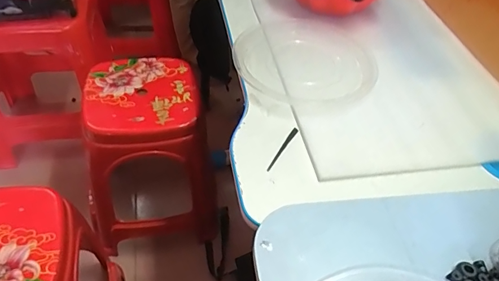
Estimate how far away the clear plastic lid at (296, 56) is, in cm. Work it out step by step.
Endpoints: (234, 61), (375, 62)
True size ≈ 23.5 cm
Size in the image = √((375 − 234)² + (62 − 61)²) = 141 px
Focal length ≈ 400 px
Distance from the camera = focal length × true size / size in the image = 400 × 23.5 / 141 = 66.7 cm
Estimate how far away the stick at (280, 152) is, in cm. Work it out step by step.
Endpoints: (296, 128), (266, 169)
True size ≈ 7.1 cm
Size in the image = √((296 − 266)² + (169 − 128)²) = 51 px
Distance from the camera = focal length × true size / size in the image = 400 × 7.1 / 51 = 55.7 cm
